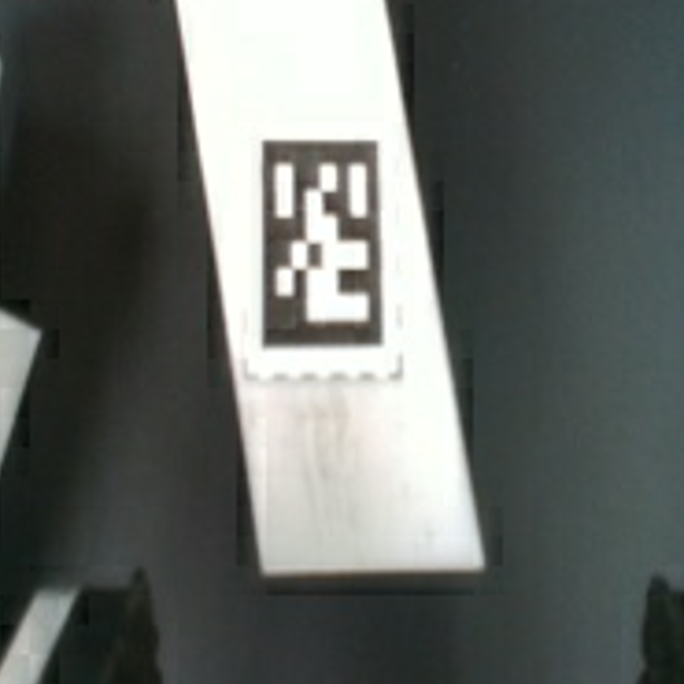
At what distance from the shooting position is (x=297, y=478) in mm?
93

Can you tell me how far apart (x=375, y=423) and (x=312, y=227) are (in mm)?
21

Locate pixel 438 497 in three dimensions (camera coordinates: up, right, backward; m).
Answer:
(-0.014, 0.015, -0.093)

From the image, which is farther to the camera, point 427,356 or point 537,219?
point 537,219

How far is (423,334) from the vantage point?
9.5 centimetres

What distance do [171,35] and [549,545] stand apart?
10.7cm

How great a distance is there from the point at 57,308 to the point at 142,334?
1.8 centimetres

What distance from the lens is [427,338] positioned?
95mm

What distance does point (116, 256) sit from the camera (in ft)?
0.426

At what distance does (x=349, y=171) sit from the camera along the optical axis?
9.7 centimetres

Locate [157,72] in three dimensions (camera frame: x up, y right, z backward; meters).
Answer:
(0.035, -0.042, -0.134)

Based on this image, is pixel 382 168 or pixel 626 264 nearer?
pixel 382 168

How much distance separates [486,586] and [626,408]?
40mm

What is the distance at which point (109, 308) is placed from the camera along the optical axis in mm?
129

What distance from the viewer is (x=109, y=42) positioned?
5.28 inches

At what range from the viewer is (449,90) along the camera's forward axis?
5.34 inches

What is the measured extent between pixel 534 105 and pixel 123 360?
9.9 cm

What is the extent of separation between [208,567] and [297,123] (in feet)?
0.193

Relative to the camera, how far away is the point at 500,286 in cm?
13.2

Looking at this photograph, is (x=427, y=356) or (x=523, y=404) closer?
(x=427, y=356)

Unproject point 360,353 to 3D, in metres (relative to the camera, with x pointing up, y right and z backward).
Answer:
(-0.001, 0.003, -0.095)
